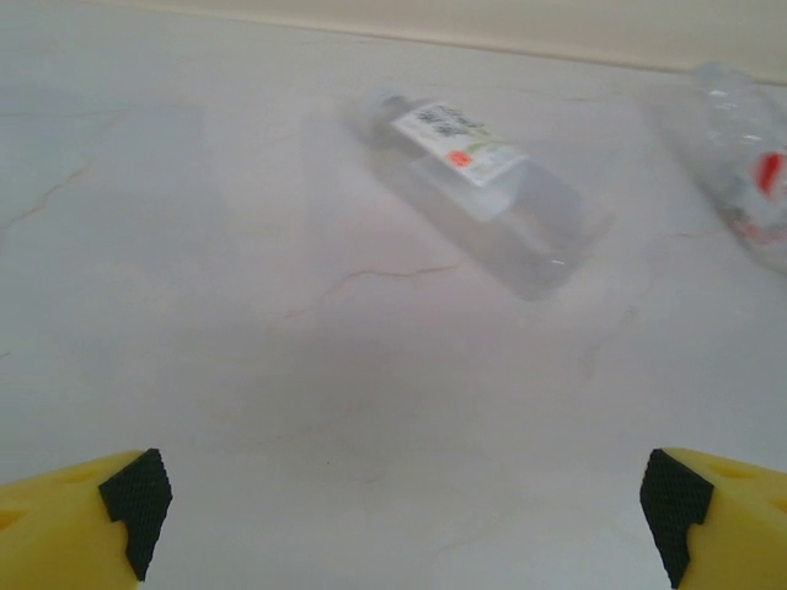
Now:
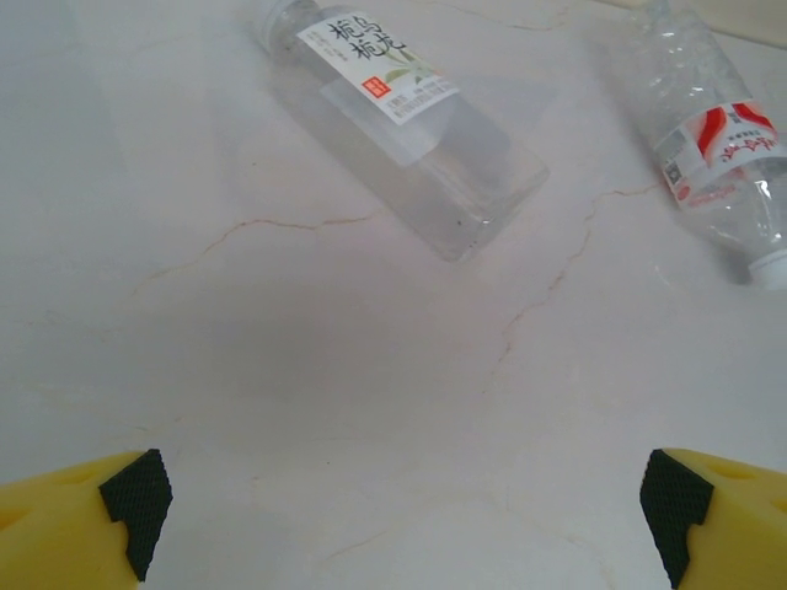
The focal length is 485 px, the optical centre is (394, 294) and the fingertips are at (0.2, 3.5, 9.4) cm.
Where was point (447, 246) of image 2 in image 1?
[524, 287]
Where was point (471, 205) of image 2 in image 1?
[543, 251]
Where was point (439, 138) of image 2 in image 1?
[513, 196]
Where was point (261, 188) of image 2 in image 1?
[363, 246]
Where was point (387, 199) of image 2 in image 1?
[470, 250]
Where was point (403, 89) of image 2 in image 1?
[482, 158]
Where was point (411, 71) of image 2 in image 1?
[488, 144]
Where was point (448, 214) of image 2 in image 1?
[523, 259]
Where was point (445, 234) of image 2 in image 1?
[522, 276]
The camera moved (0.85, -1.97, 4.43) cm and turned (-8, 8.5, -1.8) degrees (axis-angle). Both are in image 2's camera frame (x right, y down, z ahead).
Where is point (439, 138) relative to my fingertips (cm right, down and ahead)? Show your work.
In image 1: (513, 196)
Lens distortion: small, but the shift is too small to rely on once the turn is undone
Depth by eye ≈ 25.4 cm
Right of the camera = (x − centre x) × depth ÷ focal length = (439 − 394) × 25.4 ÷ 485 = 2.4 cm
Down from the camera = (y − centre y) × depth ÷ focal length = (138 − 294) × 25.4 ÷ 485 = -8.2 cm
Offset = (right, down, depth) − fingertips = (2.4, -8.2, 25.4) − (0.2, 3.5, 9.4) = (2.2, -11.7, 16.0) cm
Between the fingers? no
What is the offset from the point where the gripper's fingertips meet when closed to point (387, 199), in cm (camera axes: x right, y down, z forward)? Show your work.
In image 1: (470, 250)
Lens distortion: small
With the camera's turn undone = (470, 250) rotated by (8, -8.5, 1.8) degrees = (401, 183)
Disparity in y = 183 − 199 = -16 px
Pixels from centre = 183 − 294 = -111 px
Depth = (focal length × move down − pixels from centre × move ahead) ÷ disparity = (485 × (-1.97) − (-111) × 4.43) ÷ (-16) = (-955.45 − (-491.73)) ÷ (-16) = -463.72 ÷ (-16) = 29.0 cm
Right of the camera = (x − centre x) × depth ÷ focal length = (387 − 394) × 29.0 ÷ 485 = -0.4 cm
Down from the camera = (y − centre y) × depth ÷ focal length = (199 − 294) × 29.0 ÷ 485 = -5.7 cm
Offset = (right, down, depth) − fingertips = (-0.4, -5.7, 29.0) − (0.2, 3.5, 9.4) = (-0.6, -9.2, 19.6) cm
Between the fingers? no
